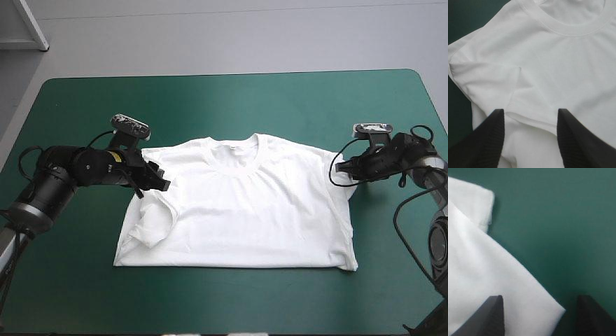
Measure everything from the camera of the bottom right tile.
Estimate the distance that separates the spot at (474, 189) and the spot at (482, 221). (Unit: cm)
1.8 cm
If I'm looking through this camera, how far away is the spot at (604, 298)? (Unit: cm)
13.5 cm
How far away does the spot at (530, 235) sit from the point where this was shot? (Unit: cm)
14.1 cm
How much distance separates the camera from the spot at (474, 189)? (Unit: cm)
14.2 cm
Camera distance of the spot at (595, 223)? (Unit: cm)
13.8 cm
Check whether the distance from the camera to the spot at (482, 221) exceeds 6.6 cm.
yes
